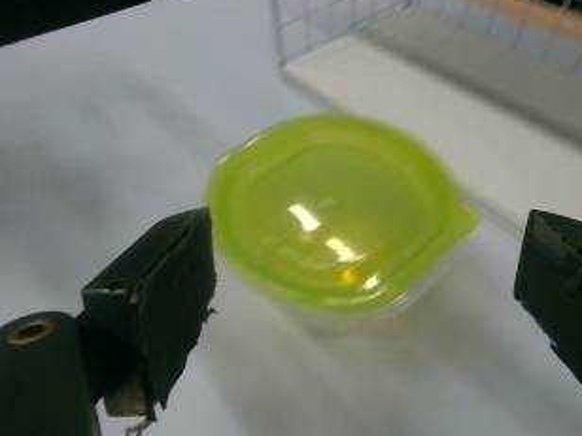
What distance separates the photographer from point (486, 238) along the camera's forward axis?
0.737 feet

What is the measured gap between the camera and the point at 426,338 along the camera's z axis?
0.630 ft

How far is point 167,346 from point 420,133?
9.12 inches

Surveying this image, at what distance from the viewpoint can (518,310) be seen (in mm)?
196

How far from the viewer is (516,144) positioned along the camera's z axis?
0.819ft

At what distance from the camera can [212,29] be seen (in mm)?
399

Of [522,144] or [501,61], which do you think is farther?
[501,61]

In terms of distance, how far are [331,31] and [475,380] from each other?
1.076 ft

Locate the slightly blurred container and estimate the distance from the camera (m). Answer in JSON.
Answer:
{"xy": [341, 216], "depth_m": 0.172}

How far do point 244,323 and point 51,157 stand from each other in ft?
0.634

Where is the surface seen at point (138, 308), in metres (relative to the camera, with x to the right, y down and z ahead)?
(-0.023, 0.014, 0.065)

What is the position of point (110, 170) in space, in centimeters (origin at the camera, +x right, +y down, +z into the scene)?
(-11.9, -3.2, 28.3)

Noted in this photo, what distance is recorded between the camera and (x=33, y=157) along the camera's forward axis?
11.74 inches

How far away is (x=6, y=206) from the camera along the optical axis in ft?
0.884

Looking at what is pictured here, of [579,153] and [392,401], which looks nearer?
[392,401]

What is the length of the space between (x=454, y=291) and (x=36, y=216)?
248mm

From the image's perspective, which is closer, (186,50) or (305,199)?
(305,199)

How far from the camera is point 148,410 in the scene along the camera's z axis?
7.0 centimetres
